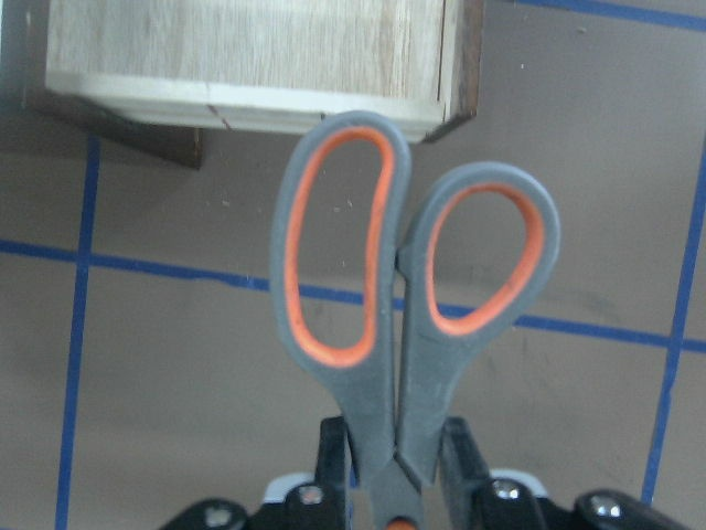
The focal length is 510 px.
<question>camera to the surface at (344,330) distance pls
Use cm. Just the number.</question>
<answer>41.1</answer>
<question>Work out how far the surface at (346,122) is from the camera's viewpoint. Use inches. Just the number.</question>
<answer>5.4</answer>
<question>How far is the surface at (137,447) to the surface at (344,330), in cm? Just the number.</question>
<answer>19.7</answer>
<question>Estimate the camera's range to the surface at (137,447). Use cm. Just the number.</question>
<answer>42.1</answer>
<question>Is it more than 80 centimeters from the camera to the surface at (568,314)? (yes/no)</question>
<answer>no</answer>
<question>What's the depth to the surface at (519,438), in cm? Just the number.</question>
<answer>41.4</answer>
